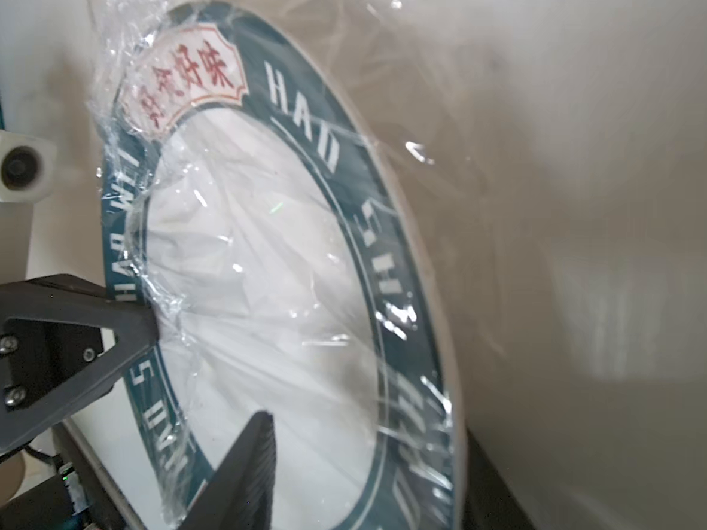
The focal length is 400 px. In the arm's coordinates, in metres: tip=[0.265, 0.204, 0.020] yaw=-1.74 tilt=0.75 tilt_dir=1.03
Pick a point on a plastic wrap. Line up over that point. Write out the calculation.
Plastic wrap: pixel (290, 194)
Going straight down, the gripper lands at: (360, 425)
Gap right in the picture: about -0.023 m
Gap up in the picture: about 0.051 m
Picture right, in the arm's axes = (cos(yaw), sin(yaw)) = (cos(-1.74), sin(-1.74)) = (-0.168, -0.986)
Picture up, in the arm's axes = (-sin(yaw), cos(yaw)) = (0.986, -0.168)
Move = gap right * picture right + gap up * picture up = -0.023 * (-0.168, -0.986) + 0.051 * (0.986, -0.168) = (0.054, 0.014) m
Goal = tip + move = (0.265, 0.204) + (0.054, 0.014) = (0.319, 0.218) m
Distance to move = sqrt(0.054^2 + 0.014^2) = 0.056 m
Lined up to begin with (within 0.02 m)? 0.056 >= 0.02, so no
